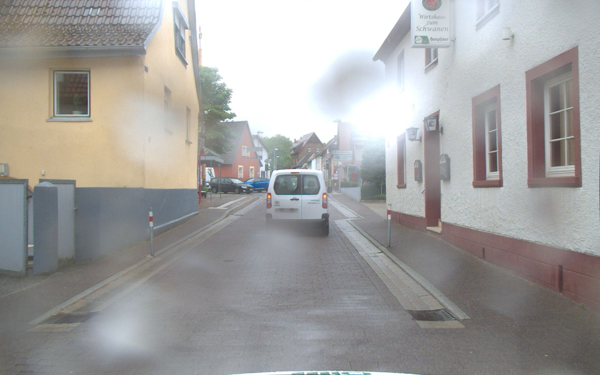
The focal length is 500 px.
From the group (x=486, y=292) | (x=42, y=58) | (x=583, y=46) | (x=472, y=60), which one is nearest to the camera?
(x=583, y=46)

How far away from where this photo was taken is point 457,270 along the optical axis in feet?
27.0

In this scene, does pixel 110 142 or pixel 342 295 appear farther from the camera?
pixel 110 142

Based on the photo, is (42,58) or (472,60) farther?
(42,58)

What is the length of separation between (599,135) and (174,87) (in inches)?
493

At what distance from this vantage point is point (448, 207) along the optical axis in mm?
11250

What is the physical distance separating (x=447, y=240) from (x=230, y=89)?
27922 millimetres

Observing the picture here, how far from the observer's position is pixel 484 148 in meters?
9.40

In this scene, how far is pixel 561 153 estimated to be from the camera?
7.18 metres

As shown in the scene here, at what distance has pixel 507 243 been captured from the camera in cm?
816

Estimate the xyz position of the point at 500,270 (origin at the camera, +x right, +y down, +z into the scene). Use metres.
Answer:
(3.13, 1.31, 8.06)

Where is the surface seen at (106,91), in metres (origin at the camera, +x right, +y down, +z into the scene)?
(-4.85, -2.17, 12.35)

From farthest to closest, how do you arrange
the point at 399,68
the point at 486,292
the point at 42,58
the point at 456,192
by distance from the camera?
the point at 399,68 → the point at 42,58 → the point at 456,192 → the point at 486,292

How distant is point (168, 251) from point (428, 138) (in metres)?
6.98

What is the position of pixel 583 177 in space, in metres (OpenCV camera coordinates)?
(3.34, -0.09, 6.05)

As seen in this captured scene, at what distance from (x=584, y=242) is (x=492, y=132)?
369cm

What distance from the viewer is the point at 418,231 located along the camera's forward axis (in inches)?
537

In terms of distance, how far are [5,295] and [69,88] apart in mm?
9450

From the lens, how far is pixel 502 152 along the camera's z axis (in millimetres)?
8354

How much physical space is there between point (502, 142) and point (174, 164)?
10.4m

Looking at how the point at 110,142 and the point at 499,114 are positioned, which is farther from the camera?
the point at 110,142

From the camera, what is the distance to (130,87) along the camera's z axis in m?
12.4

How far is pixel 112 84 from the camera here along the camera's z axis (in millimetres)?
12324
